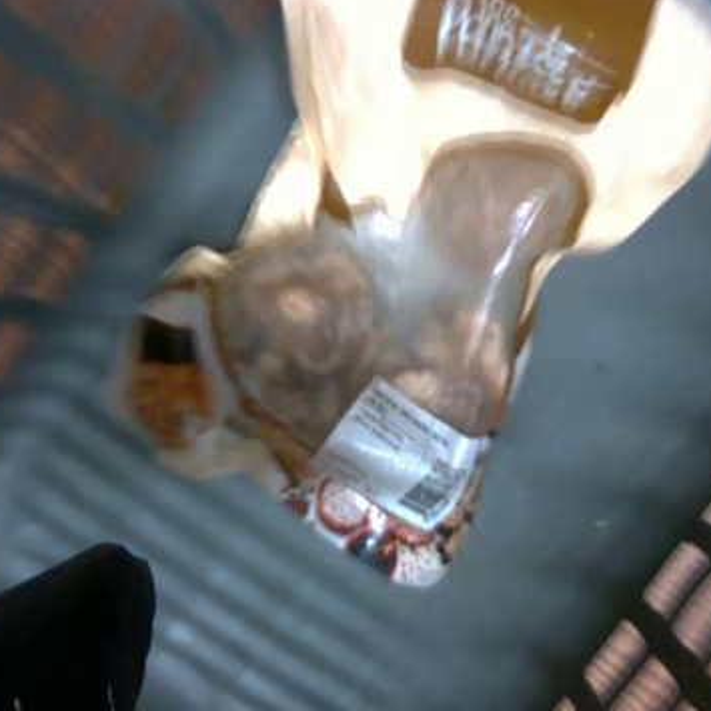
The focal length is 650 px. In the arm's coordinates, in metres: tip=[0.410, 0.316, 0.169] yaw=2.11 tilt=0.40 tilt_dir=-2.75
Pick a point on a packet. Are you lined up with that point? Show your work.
Packet: at (379, 283)
Going straight down, the gripper lands at: (427, 417)
Offset right in the image ≈ -0.016 m
Offset up in the image ≈ 0.049 m
Image right, in the arm's axes = (cos(yaw), sin(yaw)) = (cos(2.11), sin(2.11)) = (-0.513, 0.858)
Image up, in the arm's axes = (-sin(yaw), cos(yaw)) = (-0.858, -0.513)
Move = offset right × image right + offset up × image up = -0.016 × (-0.513, 0.858) + 0.049 × (-0.858, -0.513) = (-0.034, -0.039) m
New position = tip + move = (0.410, 0.316) + (-0.034, -0.039) = (0.376, 0.277) m
Distance to move = √((-0.034)² + (-0.039)²) = 0.052 m
Lined up (within 0.02 m)? 0.052 ≥ 0.02, so no
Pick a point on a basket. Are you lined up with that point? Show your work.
Basket: at (45, 151)
Going straight down, the gripper lands at: (427, 417)
Offset right in the image ≈ -0.106 m
Offset up in the image ≈ 0.083 m
Image right, in the arm's axes = (cos(yaw), sin(yaw)) = (cos(2.11), sin(2.11)) = (-0.513, 0.858)
Image up, in the arm's axes = (-sin(yaw), cos(yaw)) = (-0.858, -0.513)
Move = offset right × image right + offset up × image up = -0.106 × (-0.513, 0.858) + 0.083 × (-0.858, -0.513) = (-0.017, -0.134) m
New position = tip + move = (0.410, 0.316) + (-0.017, -0.134) = (0.393, 0.182) m
Distance to move = √((-0.017)² + (-0.134)²) = 0.135 m
Lined up (within 0.02 m)? 0.135 ≥ 0.02, so no
